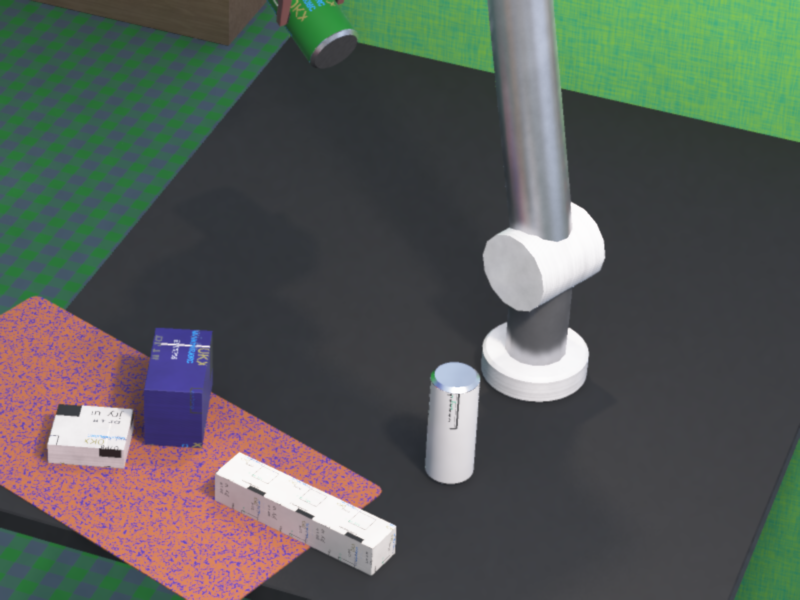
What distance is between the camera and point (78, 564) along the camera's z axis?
4183mm

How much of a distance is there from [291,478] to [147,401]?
0.189 metres

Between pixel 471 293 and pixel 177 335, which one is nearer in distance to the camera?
pixel 177 335

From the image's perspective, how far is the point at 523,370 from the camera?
306.2cm

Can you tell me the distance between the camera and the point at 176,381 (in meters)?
2.944

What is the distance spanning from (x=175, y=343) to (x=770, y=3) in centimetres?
95.8

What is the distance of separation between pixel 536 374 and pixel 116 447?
1.600 ft

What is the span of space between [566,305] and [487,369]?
124 millimetres

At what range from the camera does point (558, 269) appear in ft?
9.762

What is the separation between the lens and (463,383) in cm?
287.5

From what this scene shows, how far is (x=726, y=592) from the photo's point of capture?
2.822 metres

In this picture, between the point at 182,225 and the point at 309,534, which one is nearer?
the point at 309,534

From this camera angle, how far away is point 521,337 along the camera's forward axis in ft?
10.018

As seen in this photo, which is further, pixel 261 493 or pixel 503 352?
pixel 503 352

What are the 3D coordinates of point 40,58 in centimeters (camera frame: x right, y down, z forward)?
(-72.4, -48.6, 541.1)

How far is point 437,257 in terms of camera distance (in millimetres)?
3299

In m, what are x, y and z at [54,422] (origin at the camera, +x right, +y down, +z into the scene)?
(-0.380, 0.135, 2.958)
